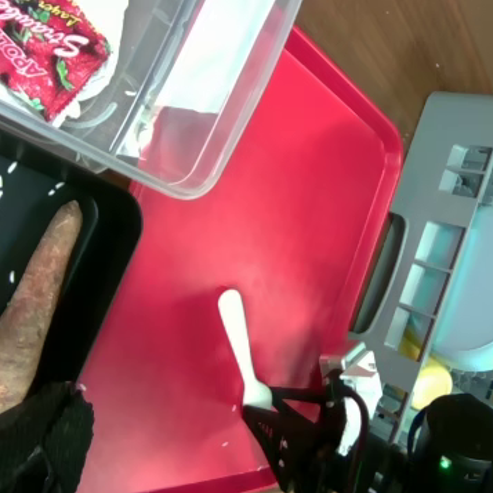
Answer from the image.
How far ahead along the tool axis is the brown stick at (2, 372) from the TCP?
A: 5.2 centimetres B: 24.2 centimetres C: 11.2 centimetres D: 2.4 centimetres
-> C
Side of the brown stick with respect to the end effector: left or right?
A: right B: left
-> B
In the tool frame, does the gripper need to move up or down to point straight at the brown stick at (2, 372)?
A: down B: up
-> A
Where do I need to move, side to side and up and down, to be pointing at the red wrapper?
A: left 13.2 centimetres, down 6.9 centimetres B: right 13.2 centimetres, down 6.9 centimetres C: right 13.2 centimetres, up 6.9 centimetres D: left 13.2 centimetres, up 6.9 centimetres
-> D
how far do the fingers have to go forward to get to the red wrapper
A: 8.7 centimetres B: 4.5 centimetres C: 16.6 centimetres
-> C
